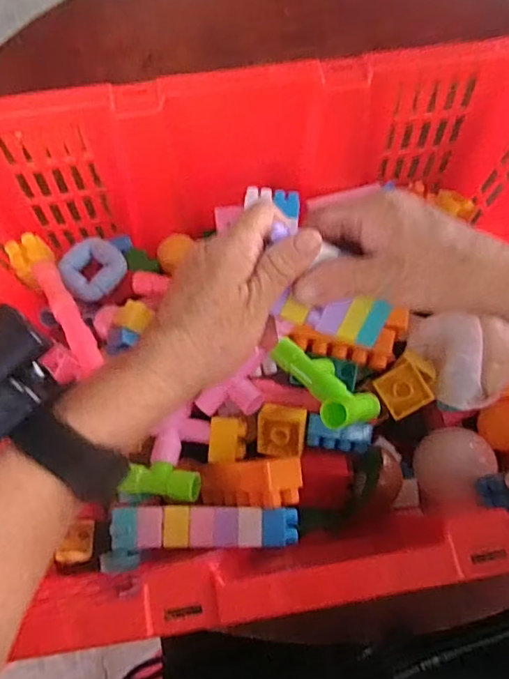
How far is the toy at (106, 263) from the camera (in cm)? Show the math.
Endpoints: (68, 290), (117, 248)
Actual span ≈ 5.4 cm
Span in pixels = √((117 - 68)² + (290 - 248)²) = 65 px
Focal length ≈ 540 px
Distance from the camera = focal length · actual span / span in pixels = 540 · 5.4 / 65 = 44.9 cm
